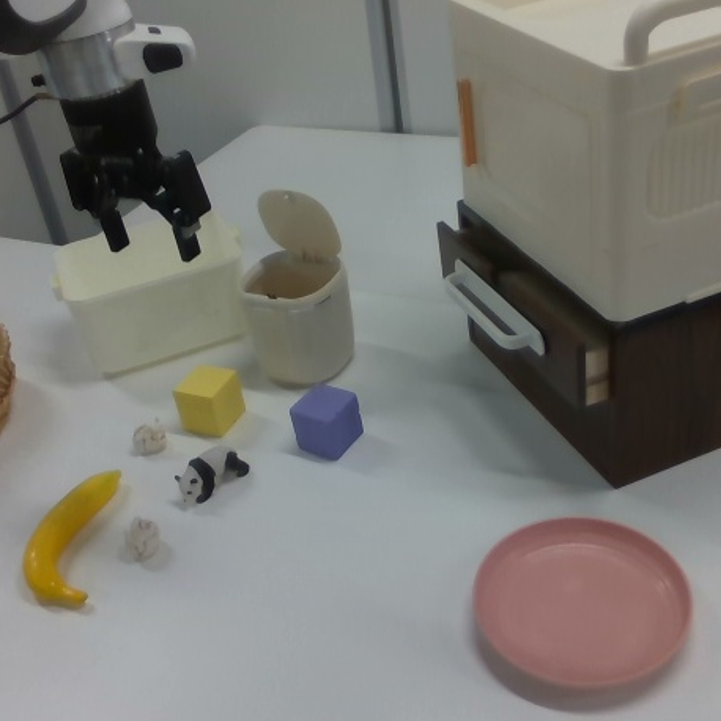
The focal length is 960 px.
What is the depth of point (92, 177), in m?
0.92
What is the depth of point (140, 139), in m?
0.84
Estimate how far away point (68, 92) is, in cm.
80.1
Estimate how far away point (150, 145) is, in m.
0.85
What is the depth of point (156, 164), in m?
0.85
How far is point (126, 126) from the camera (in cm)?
82.8
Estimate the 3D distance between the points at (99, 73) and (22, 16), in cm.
10.3
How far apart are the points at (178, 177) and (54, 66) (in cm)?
13.4
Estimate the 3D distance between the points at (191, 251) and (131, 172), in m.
0.09
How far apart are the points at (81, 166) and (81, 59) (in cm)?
14.2
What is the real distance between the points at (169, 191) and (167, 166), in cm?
4.4
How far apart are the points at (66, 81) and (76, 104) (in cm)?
3.9
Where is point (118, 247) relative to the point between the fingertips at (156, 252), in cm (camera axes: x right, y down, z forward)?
-4.1, -0.6, 1.6
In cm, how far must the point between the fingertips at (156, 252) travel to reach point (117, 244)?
4.5
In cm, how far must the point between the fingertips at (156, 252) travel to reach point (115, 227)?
5.0
